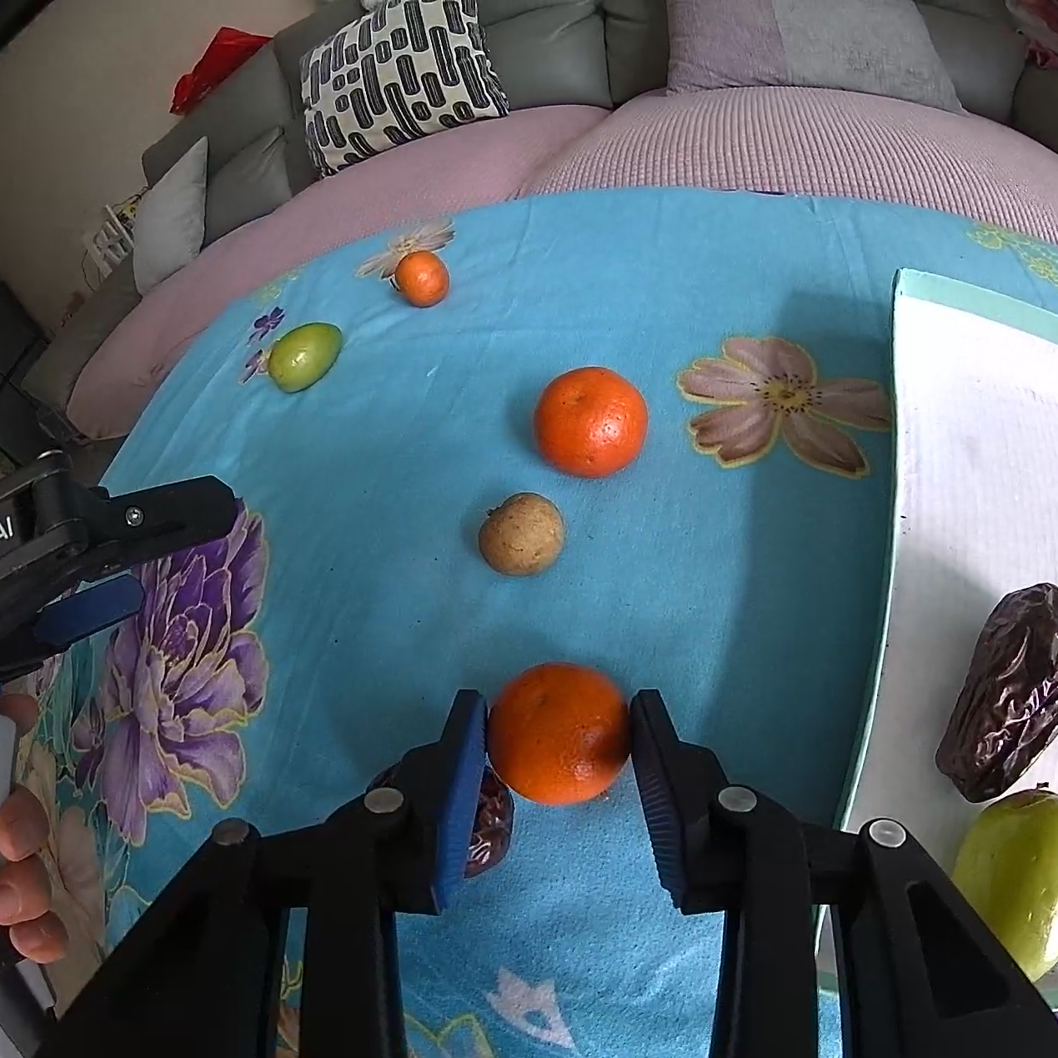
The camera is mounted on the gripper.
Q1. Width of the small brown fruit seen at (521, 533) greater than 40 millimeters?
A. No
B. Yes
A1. A. No

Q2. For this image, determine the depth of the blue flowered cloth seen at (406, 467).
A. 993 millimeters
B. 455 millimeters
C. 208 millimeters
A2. C. 208 millimeters

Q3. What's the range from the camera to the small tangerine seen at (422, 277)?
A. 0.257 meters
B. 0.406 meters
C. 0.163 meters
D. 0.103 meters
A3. A. 0.257 meters

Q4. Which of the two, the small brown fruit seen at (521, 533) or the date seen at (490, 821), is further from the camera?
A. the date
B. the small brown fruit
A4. B. the small brown fruit

